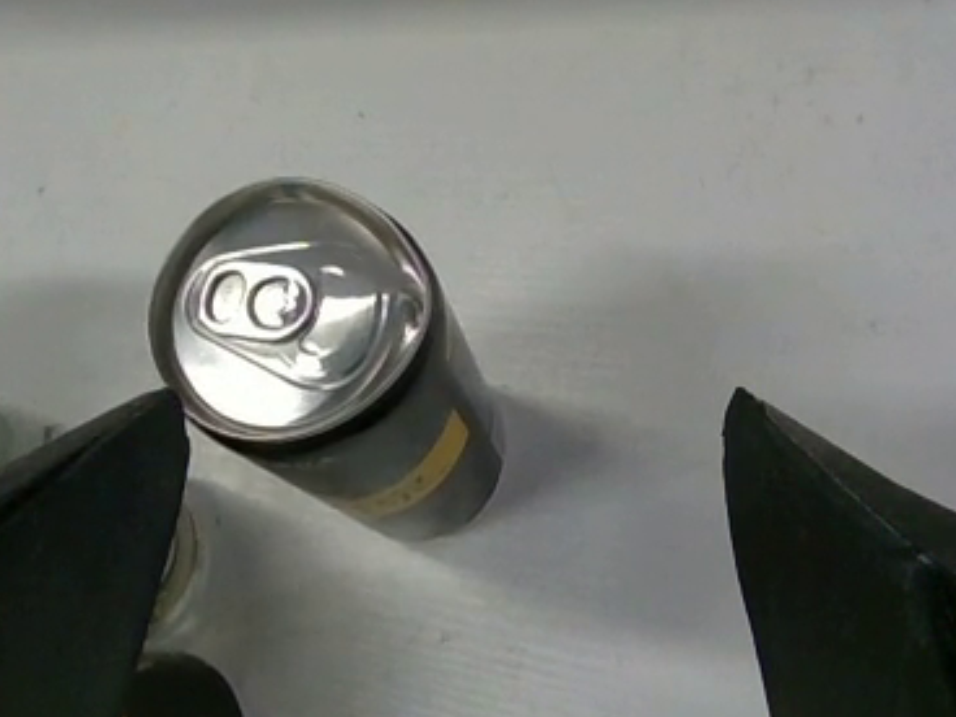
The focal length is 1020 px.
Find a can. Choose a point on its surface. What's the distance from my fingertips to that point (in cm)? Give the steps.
Where the fingertips would meet: pixel (449, 423), depth: about 14.9 cm
Can: pixel (305, 339), depth: about 19.2 cm
Forward = object depth - fingertip depth = 19.2 - 14.9 = 4.3 cm
Right of the fingertips: about -2.9 cm
Down from the fingertips: about -1.0 cm
Total distance = sqrt(forward^2 + right^2 + down^2) = sqrt(4.3^2 + (-2.9)^2 + (-1.0)^2) = 5.3 cm
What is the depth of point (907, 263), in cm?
31.5
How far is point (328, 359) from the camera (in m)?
0.191
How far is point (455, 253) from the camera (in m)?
0.357
